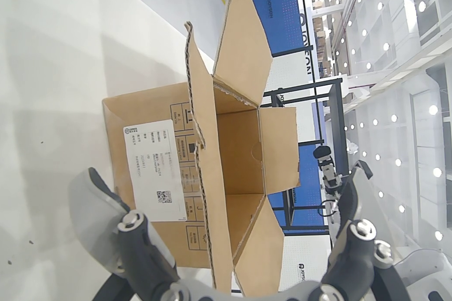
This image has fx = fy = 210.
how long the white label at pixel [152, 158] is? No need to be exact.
129 mm.
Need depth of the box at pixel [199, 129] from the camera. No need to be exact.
124 mm.
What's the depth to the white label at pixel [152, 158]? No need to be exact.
265 mm.
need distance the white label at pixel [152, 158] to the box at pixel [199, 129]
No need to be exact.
171 mm.
